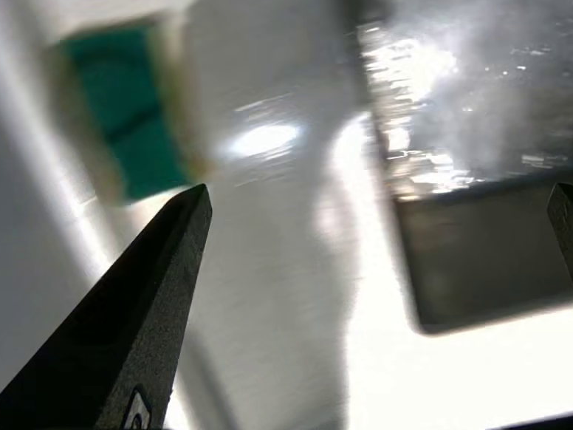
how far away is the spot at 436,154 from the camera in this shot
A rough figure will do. 0.29 metres
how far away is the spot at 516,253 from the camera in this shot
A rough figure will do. 0.31 metres
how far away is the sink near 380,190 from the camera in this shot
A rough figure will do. 0.30 metres
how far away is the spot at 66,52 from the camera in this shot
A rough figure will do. 0.28 metres
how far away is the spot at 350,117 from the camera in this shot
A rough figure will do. 0.28 metres
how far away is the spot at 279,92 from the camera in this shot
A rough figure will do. 0.28 metres
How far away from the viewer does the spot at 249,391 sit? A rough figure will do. 0.37 metres
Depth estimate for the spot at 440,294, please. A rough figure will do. 0.32 metres
